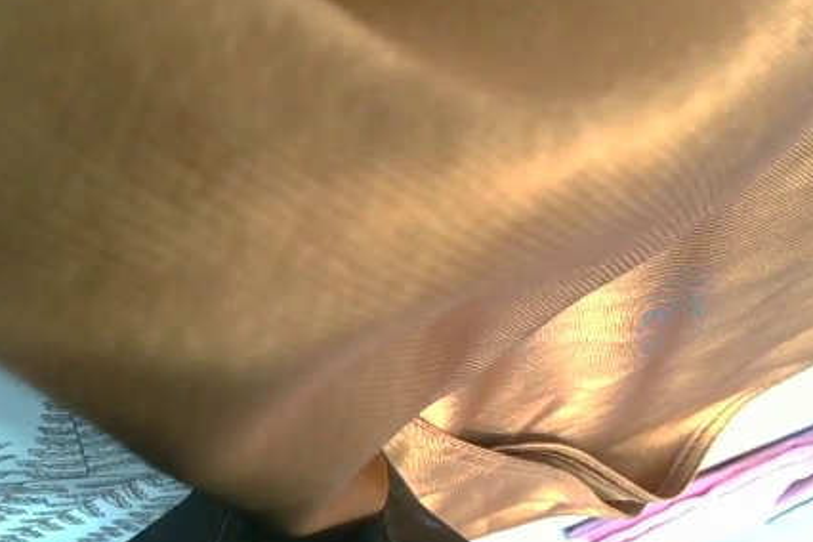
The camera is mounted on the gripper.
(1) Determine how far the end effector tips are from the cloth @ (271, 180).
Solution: Approximately 9.0 cm.
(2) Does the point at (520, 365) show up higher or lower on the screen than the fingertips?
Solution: Higher.
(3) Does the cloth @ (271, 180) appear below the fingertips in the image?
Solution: No.
